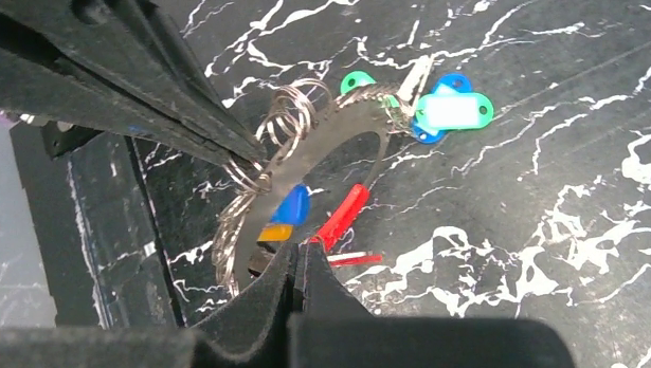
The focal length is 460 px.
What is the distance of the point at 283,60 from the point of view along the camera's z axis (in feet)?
1.121

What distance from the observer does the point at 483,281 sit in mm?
274

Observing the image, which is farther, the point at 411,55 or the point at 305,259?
the point at 411,55

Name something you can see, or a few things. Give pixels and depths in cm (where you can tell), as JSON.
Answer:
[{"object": "green tag", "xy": [453, 111], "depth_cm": 27.1}, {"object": "red-capped key", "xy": [341, 216]}, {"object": "ring", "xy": [319, 141]}]

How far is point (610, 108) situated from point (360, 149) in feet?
0.488

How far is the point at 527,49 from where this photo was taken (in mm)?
282

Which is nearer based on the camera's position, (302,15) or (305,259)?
(305,259)

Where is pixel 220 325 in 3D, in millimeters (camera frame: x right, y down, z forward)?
(-18, 25, 79)

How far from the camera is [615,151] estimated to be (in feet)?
0.846

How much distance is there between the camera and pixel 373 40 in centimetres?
31.8

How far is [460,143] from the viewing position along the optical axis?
0.947 ft

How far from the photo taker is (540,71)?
0.910 ft

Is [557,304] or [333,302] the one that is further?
[557,304]

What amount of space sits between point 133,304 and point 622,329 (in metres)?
0.338

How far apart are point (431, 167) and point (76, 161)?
31.0cm

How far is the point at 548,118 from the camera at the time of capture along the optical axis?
0.272 m

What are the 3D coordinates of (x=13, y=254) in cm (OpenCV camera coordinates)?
(-28.9, 6.5, 41.8)

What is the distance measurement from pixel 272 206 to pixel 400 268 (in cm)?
12.9
